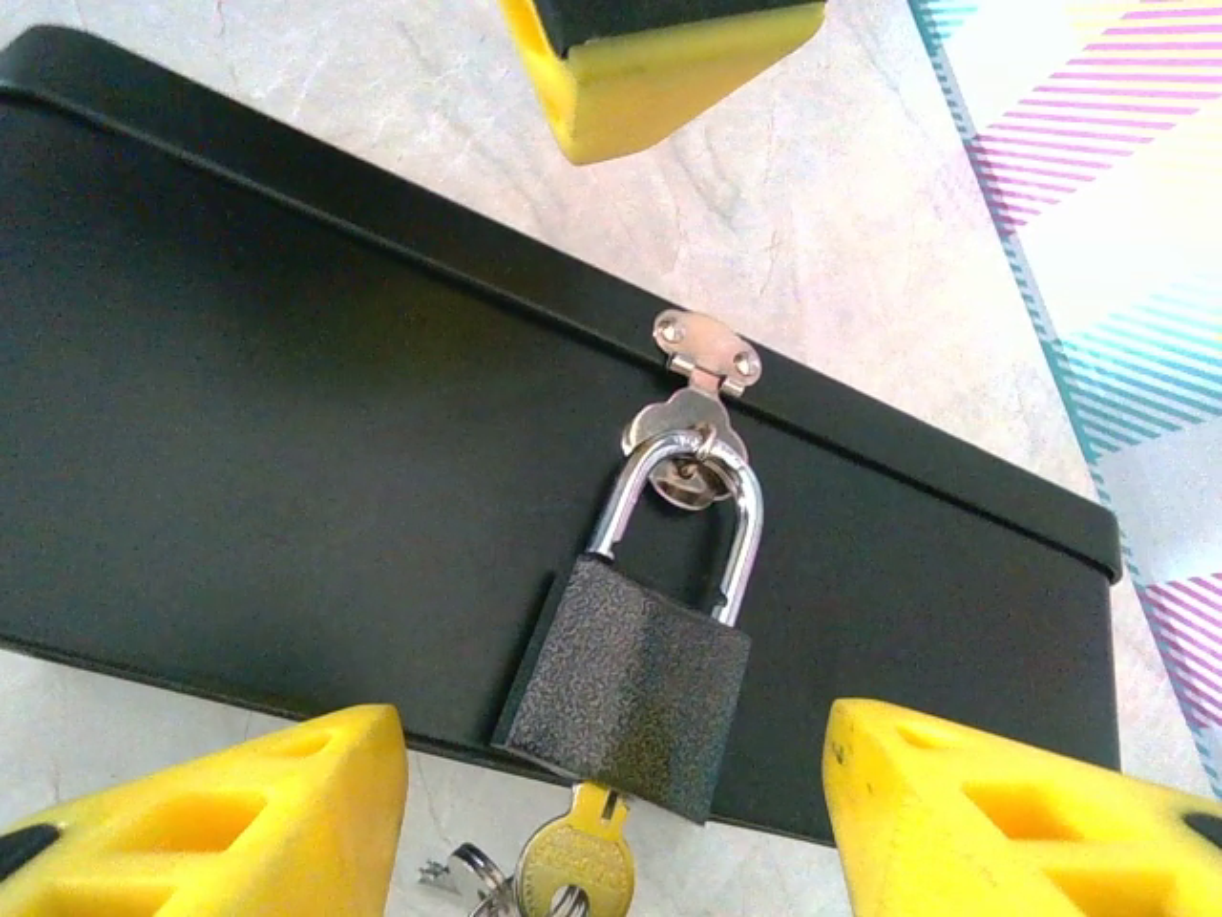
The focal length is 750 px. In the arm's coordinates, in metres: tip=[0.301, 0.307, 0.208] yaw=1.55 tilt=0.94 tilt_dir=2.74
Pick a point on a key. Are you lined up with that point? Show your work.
Key: pixel (573, 870)
Where the gripper would land if lowered vertically: (577, 746)
Offset right in the picture ≈ 0.002 m
Offset up in the picture ≈ -0.016 m
Picture right, in the arm's axes = (cos(yaw), sin(yaw)) = (cos(1.55), sin(1.55)) = (0.021, 1.000)
Picture up, in the arm's axes = (-sin(yaw), cos(yaw)) = (-1.000, 0.021)
Move = offset right · picture right + offset up · picture up = 0.002 · (0.021, 1.000) + (-0.016) · (-1.000, 0.021) = (0.016, 0.002) m
Target = tip + move = (0.301, 0.307) + (0.016, 0.002) = (0.317, 0.309) m
Length of the move = √(0.016² + 0.002²) = 0.016 m
Lined up (within 0.02 m)? 0.016 < 0.02, so yes
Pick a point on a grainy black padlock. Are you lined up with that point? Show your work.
Grainy black padlock: pixel (640, 679)
Where the gripper would land if lowered vertically: (577, 746)
Offset right in the picture ≈ 0.010 m
Offset up in the picture ≈ 0.009 m
Picture right, in the arm's axes = (cos(yaw), sin(yaw)) = (cos(1.55), sin(1.55)) = (0.021, 1.000)
Picture up, in the arm's axes = (-sin(yaw), cos(yaw)) = (-1.000, 0.021)
Move = offset right · picture right + offset up · picture up = 0.010 · (0.021, 1.000) + 0.009 · (-1.000, 0.021) = (-0.009, 0.010) m
Target = tip + move = (0.301, 0.307) + (-0.009, 0.010) = (0.292, 0.317) m
Length of the move = √((-0.009)² + 0.010²) = 0.013 m
Lined up (within 0.02 m)? 0.013 < 0.02, so yes
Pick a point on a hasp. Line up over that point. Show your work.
Hasp: pixel (703, 354)
Where the gripper would land if lowered vertically: (577, 746)
Offset right in the picture ≈ 0.026 m
Offset up in the picture ≈ 0.068 m
Picture right, in the arm's axes = (cos(yaw), sin(yaw)) = (cos(1.55), sin(1.55)) = (0.021, 1.000)
Picture up, in the arm's axes = (-sin(yaw), cos(yaw)) = (-1.000, 0.021)
Move = offset right · picture right + offset up · picture up = 0.026 · (0.021, 1.000) + 0.068 · (-1.000, 0.021) = (-0.067, 0.027) m
Target = tip + move = (0.301, 0.307) + (-0.067, 0.027) = (0.234, 0.334) m
Length of the move = √((-0.067)² + 0.027²) = 0.072 m
Lined up to begin with (within 0.02 m)? 0.072 ≥ 0.02, so no
